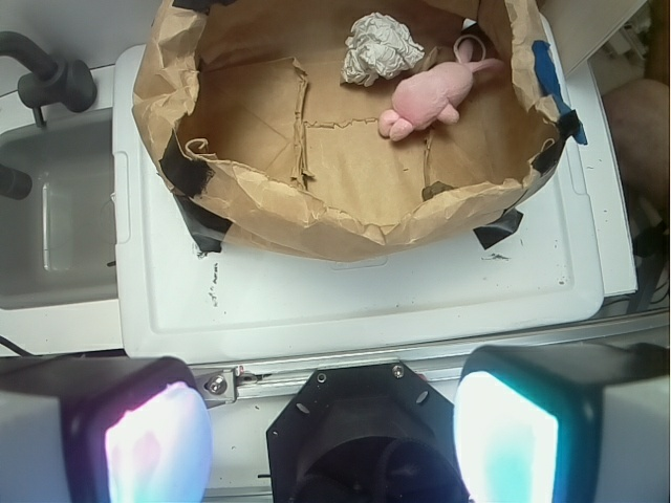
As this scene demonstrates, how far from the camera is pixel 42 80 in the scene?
29.2 centimetres

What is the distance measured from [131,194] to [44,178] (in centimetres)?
15.8

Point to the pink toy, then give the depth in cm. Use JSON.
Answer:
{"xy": [431, 96], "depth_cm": 25.4}

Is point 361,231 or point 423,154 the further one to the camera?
point 423,154

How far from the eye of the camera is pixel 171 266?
29.7 centimetres

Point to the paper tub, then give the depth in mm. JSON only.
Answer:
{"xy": [314, 225], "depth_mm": 167}

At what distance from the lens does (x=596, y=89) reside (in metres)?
0.30

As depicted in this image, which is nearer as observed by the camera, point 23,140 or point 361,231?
point 361,231

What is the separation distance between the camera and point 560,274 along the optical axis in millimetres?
284

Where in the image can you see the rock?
[438,191]

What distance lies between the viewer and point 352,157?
292 millimetres

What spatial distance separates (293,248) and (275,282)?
10.3 cm

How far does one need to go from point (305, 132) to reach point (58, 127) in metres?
0.27

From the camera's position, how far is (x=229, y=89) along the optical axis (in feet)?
0.99

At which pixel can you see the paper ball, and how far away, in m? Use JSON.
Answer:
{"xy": [380, 47], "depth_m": 0.258}

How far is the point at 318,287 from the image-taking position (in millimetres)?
289

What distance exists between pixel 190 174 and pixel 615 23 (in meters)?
0.33

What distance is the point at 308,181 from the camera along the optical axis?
29.2 centimetres

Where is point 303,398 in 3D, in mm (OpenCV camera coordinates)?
(-12, 112, 271)

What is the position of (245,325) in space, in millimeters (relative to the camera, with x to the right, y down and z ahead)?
(-61, 58, 289)

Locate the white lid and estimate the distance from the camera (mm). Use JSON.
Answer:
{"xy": [346, 298], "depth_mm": 287}
